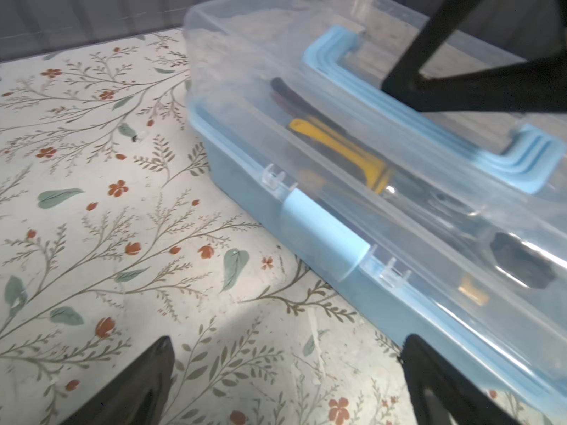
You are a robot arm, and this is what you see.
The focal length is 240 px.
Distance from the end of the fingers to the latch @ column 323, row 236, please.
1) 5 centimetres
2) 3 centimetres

1

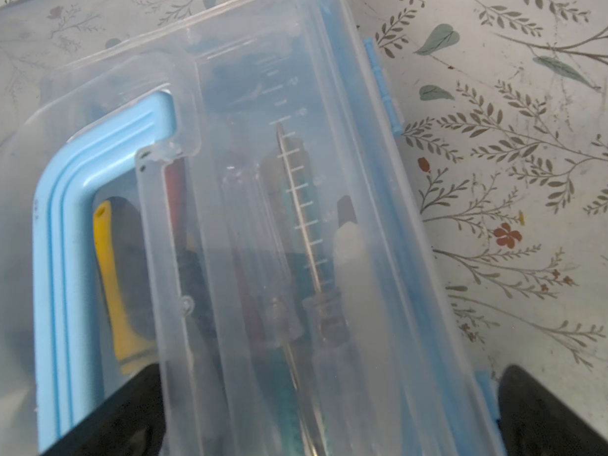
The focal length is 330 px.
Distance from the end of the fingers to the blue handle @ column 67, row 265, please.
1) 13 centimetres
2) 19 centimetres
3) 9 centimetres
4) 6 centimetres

3

